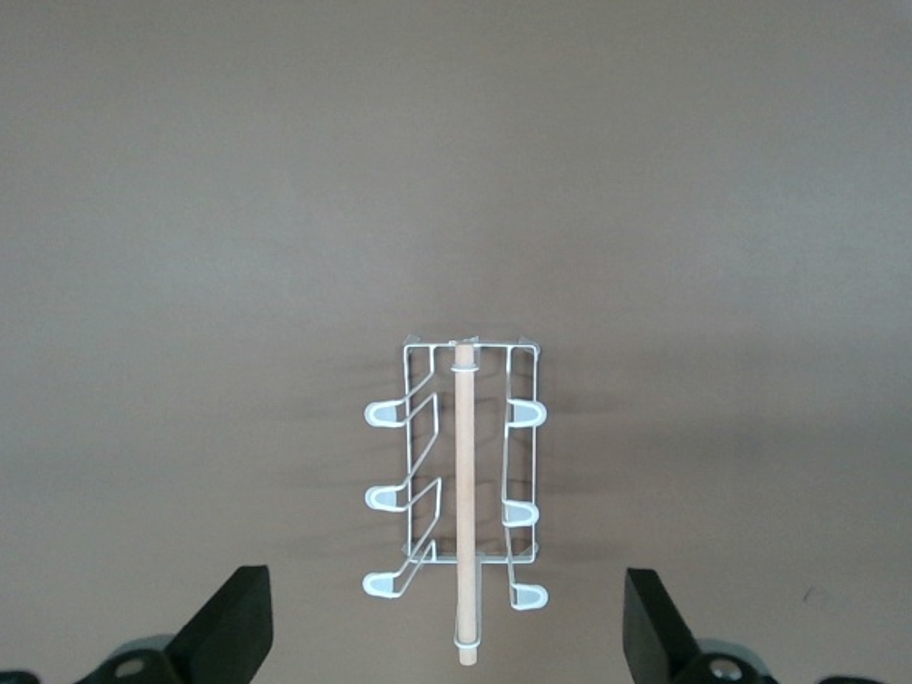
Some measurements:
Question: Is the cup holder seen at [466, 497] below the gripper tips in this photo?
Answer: no

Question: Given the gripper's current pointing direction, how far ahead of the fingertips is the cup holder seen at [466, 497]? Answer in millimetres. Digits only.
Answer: 277

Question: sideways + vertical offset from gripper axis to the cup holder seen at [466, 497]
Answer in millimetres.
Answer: 4 to the left, 51 down

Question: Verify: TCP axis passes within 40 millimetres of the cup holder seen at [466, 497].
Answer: no

